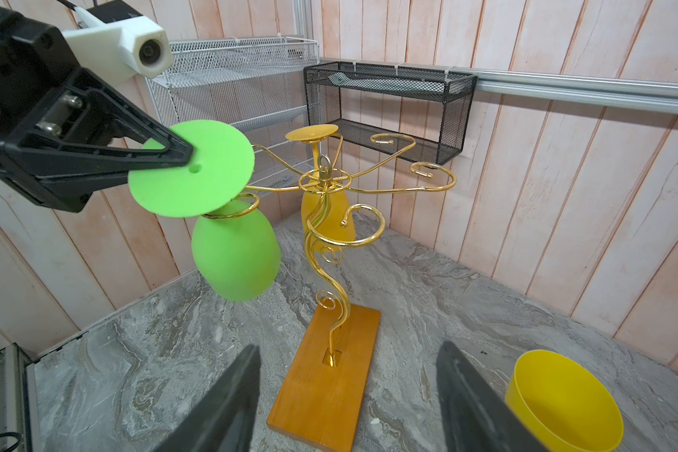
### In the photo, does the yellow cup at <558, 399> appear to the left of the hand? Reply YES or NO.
NO

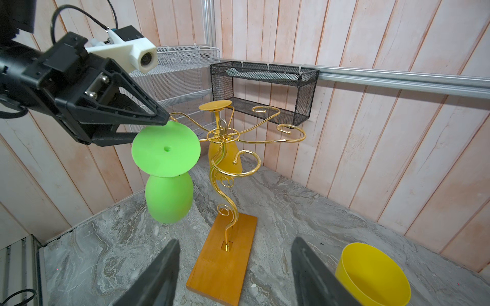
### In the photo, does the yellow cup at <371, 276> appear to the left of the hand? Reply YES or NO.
NO

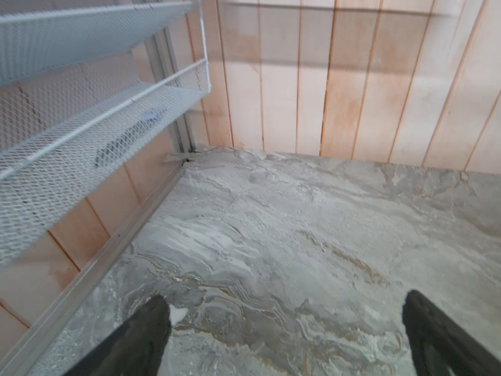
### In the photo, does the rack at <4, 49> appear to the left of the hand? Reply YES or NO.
YES

